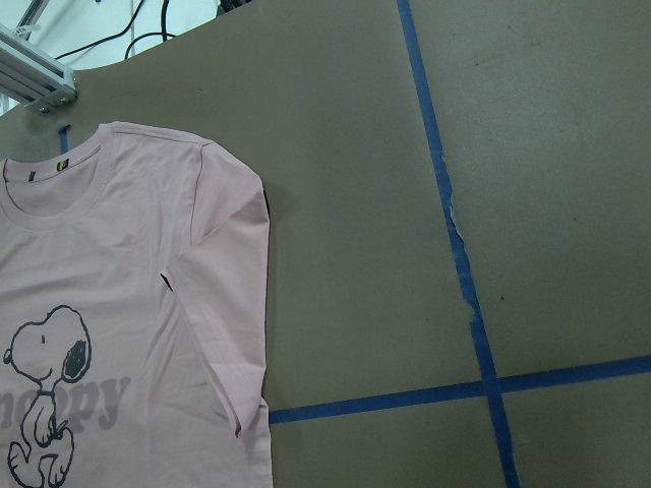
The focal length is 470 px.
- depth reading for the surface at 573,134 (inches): 13
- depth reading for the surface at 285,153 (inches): 17
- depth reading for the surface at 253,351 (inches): 15
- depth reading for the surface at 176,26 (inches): 26
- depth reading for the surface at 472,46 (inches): 15
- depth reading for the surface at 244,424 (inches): 14
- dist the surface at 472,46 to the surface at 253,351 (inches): 12
